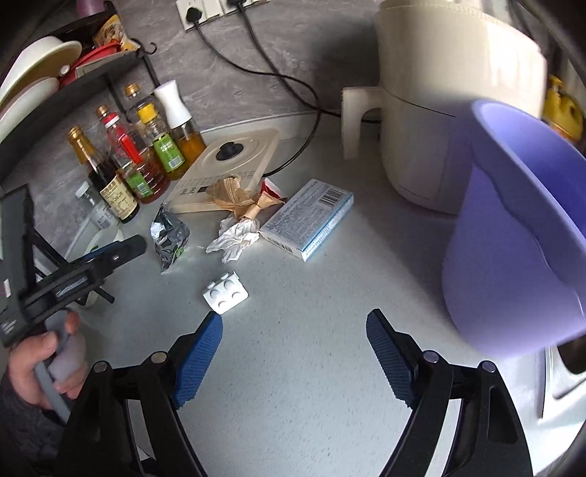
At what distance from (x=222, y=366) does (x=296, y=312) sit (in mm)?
94

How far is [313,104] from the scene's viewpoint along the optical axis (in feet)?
1.223

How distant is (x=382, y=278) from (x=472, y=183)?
130 millimetres

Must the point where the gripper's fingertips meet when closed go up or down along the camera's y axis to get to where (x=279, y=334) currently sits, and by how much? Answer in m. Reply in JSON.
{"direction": "down", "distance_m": 0.045}

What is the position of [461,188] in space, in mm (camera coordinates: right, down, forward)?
(189, -68, 194)

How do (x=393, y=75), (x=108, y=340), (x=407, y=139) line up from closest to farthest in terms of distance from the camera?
(x=393, y=75)
(x=407, y=139)
(x=108, y=340)

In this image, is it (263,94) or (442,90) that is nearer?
(442,90)

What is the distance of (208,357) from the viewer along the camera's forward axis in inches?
3.42

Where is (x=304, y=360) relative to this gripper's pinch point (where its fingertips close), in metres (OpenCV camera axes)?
(0.009, 0.063, 0.057)

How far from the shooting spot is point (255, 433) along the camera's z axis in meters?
0.151

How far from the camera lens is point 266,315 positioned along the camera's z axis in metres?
0.219

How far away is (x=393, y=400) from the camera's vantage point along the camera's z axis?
0.146m

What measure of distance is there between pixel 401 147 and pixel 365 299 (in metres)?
0.176

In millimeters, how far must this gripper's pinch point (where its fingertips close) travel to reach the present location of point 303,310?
89

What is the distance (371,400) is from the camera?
5.94 inches

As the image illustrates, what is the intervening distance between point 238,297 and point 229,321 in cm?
2.8

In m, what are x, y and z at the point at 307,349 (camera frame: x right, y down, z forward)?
(0.013, 0.090, 0.191)

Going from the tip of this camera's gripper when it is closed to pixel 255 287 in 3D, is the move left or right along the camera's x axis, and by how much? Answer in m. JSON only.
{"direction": "left", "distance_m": 0.041}

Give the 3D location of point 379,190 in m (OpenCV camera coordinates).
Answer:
(0.119, -0.081, 0.286)

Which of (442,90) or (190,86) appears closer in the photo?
(442,90)

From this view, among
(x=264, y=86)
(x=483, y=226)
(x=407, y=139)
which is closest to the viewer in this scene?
(x=483, y=226)

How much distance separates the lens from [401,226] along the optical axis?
0.246m

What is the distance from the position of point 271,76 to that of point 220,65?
0.111 meters

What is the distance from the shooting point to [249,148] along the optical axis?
0.384 metres

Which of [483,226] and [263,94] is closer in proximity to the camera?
[483,226]

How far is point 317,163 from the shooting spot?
0.350 meters

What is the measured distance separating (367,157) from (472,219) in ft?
0.838
